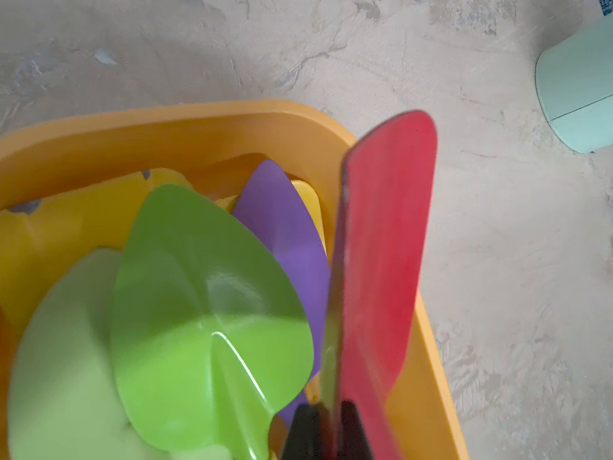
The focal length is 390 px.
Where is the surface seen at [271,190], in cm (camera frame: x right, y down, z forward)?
(-1.5, -1.7, 17.6)

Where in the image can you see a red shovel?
(383, 250)

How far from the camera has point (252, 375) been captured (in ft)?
0.494

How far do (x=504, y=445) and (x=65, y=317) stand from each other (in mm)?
267

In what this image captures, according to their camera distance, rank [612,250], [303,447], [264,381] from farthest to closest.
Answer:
[612,250]
[264,381]
[303,447]

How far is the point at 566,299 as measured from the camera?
0.315 meters

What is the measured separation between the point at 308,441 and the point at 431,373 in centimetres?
10.7

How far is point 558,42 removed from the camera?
35.1 cm

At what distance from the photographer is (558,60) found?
33.6 centimetres

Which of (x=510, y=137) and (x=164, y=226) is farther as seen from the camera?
(x=510, y=137)

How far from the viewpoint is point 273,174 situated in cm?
17.8

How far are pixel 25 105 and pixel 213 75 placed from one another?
0.285ft

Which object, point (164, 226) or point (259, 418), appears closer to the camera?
point (164, 226)

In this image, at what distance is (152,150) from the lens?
5.82 inches

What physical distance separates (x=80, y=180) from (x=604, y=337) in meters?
0.401

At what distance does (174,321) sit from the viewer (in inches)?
5.26

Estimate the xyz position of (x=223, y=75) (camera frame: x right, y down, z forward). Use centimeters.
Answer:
(-4.7, -8.2, 21.7)

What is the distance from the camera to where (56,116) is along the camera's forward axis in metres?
0.179
